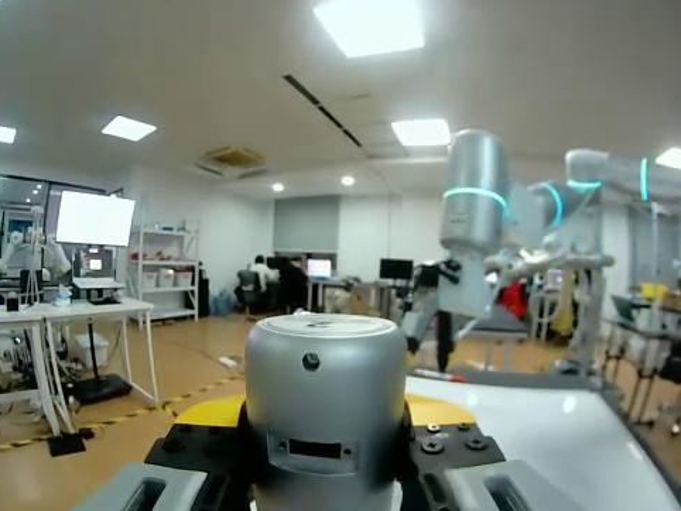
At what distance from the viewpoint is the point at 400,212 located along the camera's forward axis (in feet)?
16.48

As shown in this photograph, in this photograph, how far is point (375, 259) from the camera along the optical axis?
5.12 meters

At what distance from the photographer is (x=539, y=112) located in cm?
226.9

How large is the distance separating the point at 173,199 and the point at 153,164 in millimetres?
717

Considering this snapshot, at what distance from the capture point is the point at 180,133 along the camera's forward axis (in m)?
3.15

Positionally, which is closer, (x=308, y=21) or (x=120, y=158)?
(x=308, y=21)

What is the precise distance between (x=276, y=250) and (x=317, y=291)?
1184mm

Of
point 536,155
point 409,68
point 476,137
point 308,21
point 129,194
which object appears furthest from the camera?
point 129,194

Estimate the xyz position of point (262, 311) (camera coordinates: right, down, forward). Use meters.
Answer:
(-1.426, 1.014, 5.266)

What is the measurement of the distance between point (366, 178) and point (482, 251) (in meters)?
4.53

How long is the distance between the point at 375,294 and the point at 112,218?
12.991 ft

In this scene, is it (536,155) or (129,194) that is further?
(129,194)

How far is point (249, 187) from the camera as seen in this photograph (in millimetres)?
5230

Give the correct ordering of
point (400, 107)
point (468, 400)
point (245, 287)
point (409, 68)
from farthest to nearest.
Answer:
point (245, 287) > point (400, 107) > point (409, 68) > point (468, 400)

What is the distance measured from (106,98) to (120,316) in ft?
7.75

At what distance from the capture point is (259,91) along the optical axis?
2.45 meters

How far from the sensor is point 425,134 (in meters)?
3.20

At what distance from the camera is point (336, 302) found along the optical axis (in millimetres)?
3848

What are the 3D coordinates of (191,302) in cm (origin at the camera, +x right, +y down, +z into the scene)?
(-253.2, 79.0, 460.8)

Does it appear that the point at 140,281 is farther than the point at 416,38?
Yes

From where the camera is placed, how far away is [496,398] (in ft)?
1.87

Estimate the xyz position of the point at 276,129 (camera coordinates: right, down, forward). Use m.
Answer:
(-0.748, -1.507, 3.274)

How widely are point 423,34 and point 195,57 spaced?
174.1cm
